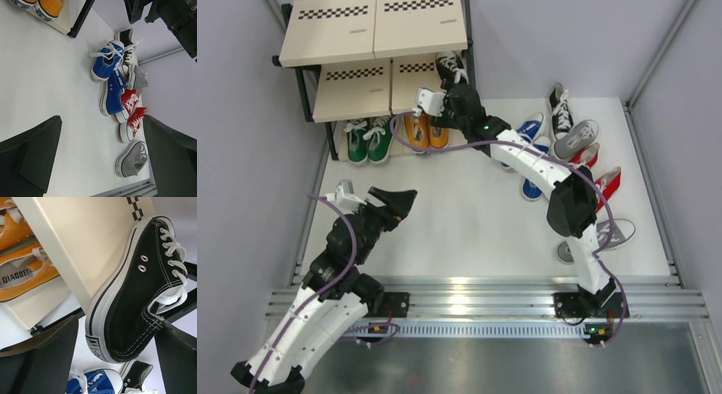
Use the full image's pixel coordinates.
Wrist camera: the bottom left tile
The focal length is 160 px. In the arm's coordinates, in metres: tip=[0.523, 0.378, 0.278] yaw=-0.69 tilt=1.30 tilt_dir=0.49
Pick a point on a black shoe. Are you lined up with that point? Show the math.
Black shoe: pixel (140, 287)
Where the gripper would land, going straight down: (5, 325)
Offset right in the picture ≈ 0.006 m
Offset up in the picture ≈ 0.029 m
Picture right, in the arm's axes = (cos(yaw), sin(yaw)) = (cos(-0.69), sin(-0.69)) = (0.771, -0.637)
Picture up, in the arm's axes = (-sin(yaw), cos(yaw)) = (0.637, 0.771)
Move = offset right × picture right + offset up × picture up = 0.006 × (0.771, -0.637) + 0.029 × (0.637, 0.771) = (0.023, 0.019) m
Target = tip + move = (0.523, 0.378) + (0.023, 0.019) = (0.546, 0.397) m
Distance to move = √(0.023² + 0.019²) = 0.030 m
Lined up (within 0.02 m)? 0.030 ≥ 0.02, so no
